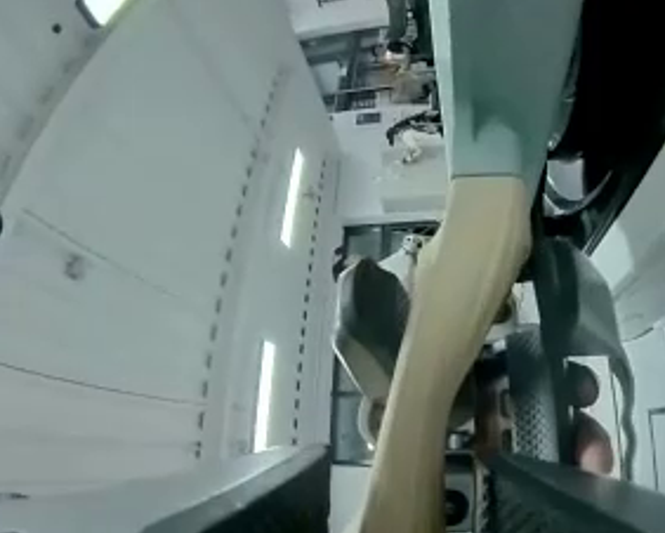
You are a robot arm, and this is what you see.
### How much distance lies between point (182, 293) and point (156, 234), point to point?
A. 12cm
B. 47cm
C. 24cm
B. 47cm

### Tell me how far into the scene point (175, 333) sits, measured from the camera.
A. 414cm
B. 249cm
B. 249cm

### point (206, 418) further than 350cm from cam
A. No
B. Yes
A. No

### How far from the camera would you say point (170, 213) is?
A. 180cm
B. 252cm
B. 252cm

### What is the range offset of point (156, 234) behind point (81, 237)?
A. 103cm
B. 55cm
C. 363cm
D. 194cm
B. 55cm

### What distance separates point (182, 293) from the camera?
A. 478cm
B. 878cm
C. 260cm
D. 1614cm
C. 260cm

### Point (203, 333) is less than 400cm from camera, true?
A. Yes
B. No
A. Yes

